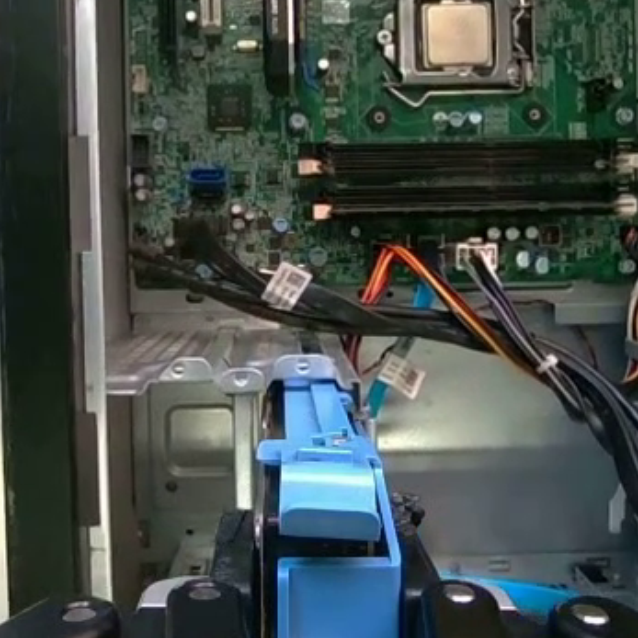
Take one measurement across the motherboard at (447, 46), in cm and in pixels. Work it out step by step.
Physical size ~ 24.2 cm
Opposite edges: (129, 46), (637, 46)
Size in the image = 637 - 129 = 508 px
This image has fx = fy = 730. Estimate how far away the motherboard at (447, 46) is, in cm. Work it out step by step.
Depth = focal length * physical size / size in the image = 730 * 24.2 / 508 = 34.8 cm
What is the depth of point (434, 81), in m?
0.343
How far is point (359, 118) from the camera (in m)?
0.345
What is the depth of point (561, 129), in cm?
34.6
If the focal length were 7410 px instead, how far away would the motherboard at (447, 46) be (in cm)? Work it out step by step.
Depth = focal length * physical size / size in the image = 7410 * 24.2 / 508 = 353.0 cm
